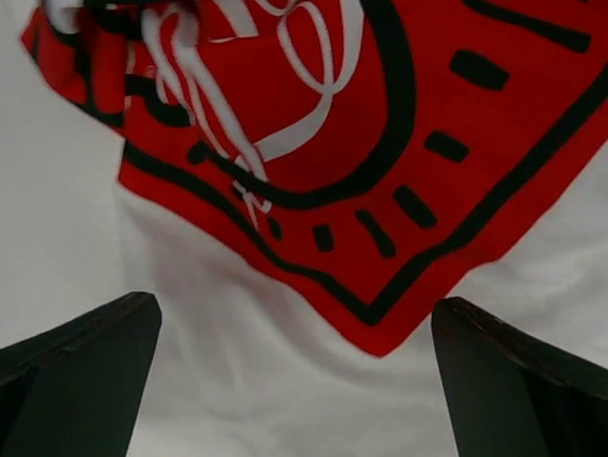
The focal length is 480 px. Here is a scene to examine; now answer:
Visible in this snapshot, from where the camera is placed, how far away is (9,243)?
21.6cm

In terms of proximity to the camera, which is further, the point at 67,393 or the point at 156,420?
the point at 156,420

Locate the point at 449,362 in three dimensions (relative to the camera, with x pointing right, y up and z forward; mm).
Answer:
(40, -37, 131)

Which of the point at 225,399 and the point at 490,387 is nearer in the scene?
the point at 490,387

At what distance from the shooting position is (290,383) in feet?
0.735

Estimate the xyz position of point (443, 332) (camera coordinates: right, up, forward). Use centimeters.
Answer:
(4.1, -3.1, 13.9)

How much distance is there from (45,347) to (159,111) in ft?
0.358

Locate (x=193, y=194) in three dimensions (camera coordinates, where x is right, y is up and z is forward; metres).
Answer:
(-0.044, 0.013, 0.194)

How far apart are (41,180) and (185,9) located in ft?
0.340

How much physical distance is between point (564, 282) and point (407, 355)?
0.243 ft

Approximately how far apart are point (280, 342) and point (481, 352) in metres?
0.125

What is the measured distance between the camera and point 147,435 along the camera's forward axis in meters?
0.238

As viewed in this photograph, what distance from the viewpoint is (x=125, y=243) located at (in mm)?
212

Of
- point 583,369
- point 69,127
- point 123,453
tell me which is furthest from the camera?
point 69,127

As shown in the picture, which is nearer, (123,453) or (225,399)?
(123,453)

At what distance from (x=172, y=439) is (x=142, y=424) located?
16mm

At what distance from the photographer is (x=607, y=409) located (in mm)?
62

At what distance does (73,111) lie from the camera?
7.81 inches

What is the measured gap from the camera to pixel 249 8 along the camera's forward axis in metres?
0.149

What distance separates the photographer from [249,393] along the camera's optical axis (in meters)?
0.227

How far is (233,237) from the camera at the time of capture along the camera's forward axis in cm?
19.9

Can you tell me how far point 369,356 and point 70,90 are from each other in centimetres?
16.6

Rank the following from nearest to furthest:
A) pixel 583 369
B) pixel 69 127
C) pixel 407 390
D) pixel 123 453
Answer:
pixel 583 369 < pixel 123 453 < pixel 69 127 < pixel 407 390
